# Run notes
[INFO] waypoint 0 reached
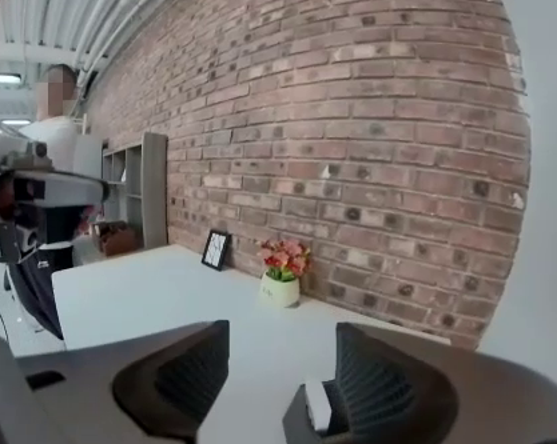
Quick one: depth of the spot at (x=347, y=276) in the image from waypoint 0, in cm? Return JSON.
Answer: {"result_cm": 56.7}
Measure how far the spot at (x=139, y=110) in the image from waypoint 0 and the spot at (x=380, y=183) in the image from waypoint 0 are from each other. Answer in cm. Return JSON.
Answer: {"result_cm": 160.6}
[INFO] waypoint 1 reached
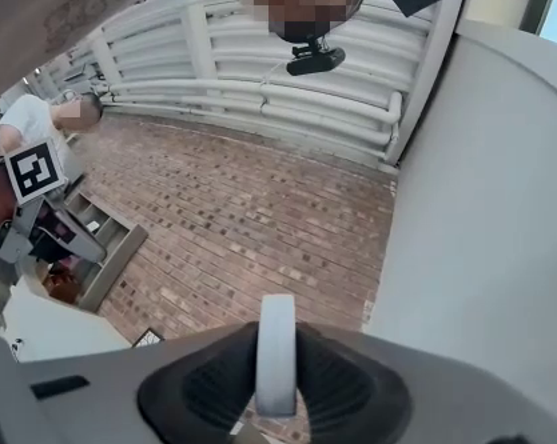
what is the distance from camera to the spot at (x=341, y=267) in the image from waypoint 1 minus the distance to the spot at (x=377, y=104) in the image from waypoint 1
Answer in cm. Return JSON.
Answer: {"result_cm": -34.0}
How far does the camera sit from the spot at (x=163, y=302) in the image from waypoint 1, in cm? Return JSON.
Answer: {"result_cm": 97.3}
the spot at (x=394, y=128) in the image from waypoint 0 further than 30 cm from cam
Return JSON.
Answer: {"result": true}
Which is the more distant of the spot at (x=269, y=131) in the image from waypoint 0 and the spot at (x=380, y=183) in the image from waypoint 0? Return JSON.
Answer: {"result": "spot at (x=269, y=131) in the image from waypoint 0"}
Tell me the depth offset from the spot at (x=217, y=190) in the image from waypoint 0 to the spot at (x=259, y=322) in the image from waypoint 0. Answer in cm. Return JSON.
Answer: {"result_cm": -30.0}
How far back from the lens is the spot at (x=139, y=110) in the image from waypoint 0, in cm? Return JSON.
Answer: {"result_cm": 117.1}
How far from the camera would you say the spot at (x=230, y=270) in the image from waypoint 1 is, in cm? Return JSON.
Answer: {"result_cm": 107.7}
